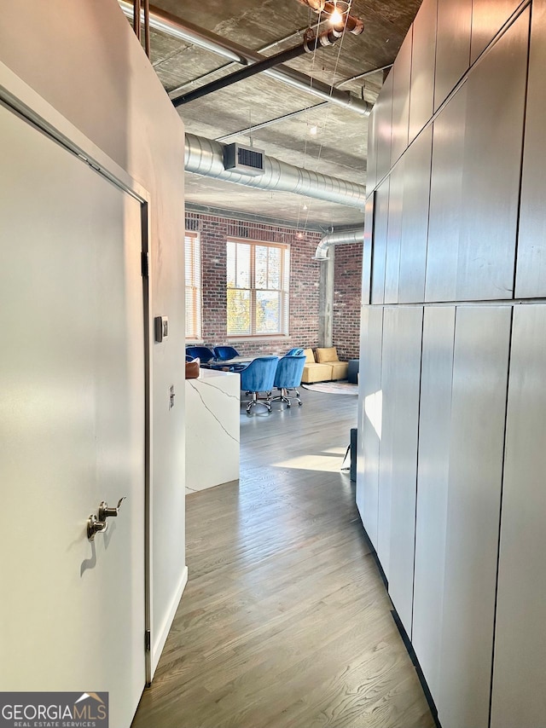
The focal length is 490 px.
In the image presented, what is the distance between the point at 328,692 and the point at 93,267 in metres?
2.04

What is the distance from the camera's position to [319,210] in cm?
977

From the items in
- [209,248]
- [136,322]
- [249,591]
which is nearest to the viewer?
[136,322]

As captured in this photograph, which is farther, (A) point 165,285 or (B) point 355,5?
(B) point 355,5

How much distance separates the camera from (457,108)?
1863 millimetres

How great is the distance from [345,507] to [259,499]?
762 millimetres

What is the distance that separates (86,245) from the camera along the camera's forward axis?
4.62ft

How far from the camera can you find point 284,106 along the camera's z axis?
4.86 meters

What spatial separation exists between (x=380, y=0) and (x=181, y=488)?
10.8 ft

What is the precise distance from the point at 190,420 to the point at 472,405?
3094mm

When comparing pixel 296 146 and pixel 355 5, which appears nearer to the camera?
pixel 355 5

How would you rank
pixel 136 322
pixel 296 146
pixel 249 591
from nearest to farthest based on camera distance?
1. pixel 136 322
2. pixel 249 591
3. pixel 296 146

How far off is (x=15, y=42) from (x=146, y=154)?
41.3 inches

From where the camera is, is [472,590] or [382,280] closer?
[472,590]

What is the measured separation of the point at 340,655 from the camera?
7.93 feet

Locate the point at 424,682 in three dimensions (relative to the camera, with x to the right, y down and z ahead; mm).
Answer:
(677, 1426, 2186)

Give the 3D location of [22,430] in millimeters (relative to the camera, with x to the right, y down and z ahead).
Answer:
(-552, 148, 1077)

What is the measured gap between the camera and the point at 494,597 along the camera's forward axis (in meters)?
1.48

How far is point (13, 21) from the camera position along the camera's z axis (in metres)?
1.01

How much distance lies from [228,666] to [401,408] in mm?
1540

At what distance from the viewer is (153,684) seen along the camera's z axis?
220 cm

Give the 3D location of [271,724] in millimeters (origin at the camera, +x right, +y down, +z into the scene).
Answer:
(-5, 1480, 2006)

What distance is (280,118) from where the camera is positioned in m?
5.18
